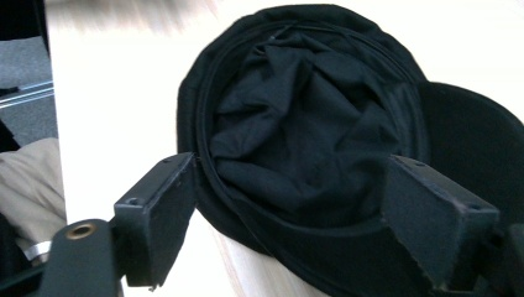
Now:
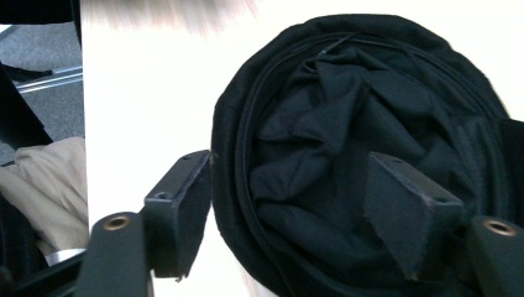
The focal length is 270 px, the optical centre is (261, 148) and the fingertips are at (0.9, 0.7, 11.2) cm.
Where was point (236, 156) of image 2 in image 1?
[196, 125]
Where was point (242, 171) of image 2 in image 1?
[202, 137]
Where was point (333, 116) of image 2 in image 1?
[279, 87]
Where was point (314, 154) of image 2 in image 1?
[263, 116]
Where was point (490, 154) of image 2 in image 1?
[413, 112]
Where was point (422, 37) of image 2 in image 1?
[355, 22]
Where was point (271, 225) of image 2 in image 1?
[227, 178]
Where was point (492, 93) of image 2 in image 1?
[413, 63]
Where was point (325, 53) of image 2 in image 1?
[274, 39]
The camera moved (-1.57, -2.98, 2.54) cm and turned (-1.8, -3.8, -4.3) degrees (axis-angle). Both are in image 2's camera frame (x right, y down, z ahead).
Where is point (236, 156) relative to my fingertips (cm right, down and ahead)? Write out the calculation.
Same point in image 1: (196, 125)
Lens distortion: small
With the camera's turn undone = (196, 125) rotated by (1.8, 3.8, 4.3) degrees = (217, 113)
Parallax in y = 113 − 156 = -43 px
Pixels from centre = 113 − 148 = -35 px
Depth = (focal length × move down − pixels from centre × move ahead) / parallax = (270 × (-2.98) − (-35) × 2.54) / (-43) = (-804.6 − (-88.9)) / (-43) = -715.7 / (-43) = 16.6 cm
Right of the camera = (x − centre x) × depth / focal length = (236 − 261) × 16.6 / 270 = -1.5 cm
Down from the camera = (y − centre y) × depth / focal length = (156 − 148) × 16.6 / 270 = 0.5 cm
Offset = (right, down, depth) − fingertips = (-1.5, 0.5, 16.6) − (0.9, 0.7, 11.2) = (-2.4, -0.2, 5.4) cm
Between the fingers? no
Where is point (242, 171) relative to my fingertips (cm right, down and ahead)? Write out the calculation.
Same point in image 1: (202, 137)
Lens distortion: small
With the camera's turn undone = (202, 137) rotated by (1.8, 3.8, 4.3) degrees = (222, 125)
Parallax in y = 125 − 171 = -46 px
Pixels from centre = 125 − 148 = -23 px
Depth = (focal length × move down − pixels from centre × move ahead) / parallax = (270 × (-2.98) − (-23) × 2.54) / (-46) = (-804.6 − (-58.42)) / (-46) = -746.18 / (-46) = 16.2 cm
Right of the camera = (x − centre x) × depth / focal length = (242 − 261) × 16.2 / 270 = -1.1 cm
Down from the camera = (y − centre y) × depth / focal length = (171 − 148) × 16.2 / 270 = 1.4 cm
Offset = (right, down, depth) − fingertips = (-1.1, 1.4, 16.2) − (0.9, 0.7, 11.2) = (-2.0, 0.7, 5.0) cm
Between the fingers? no
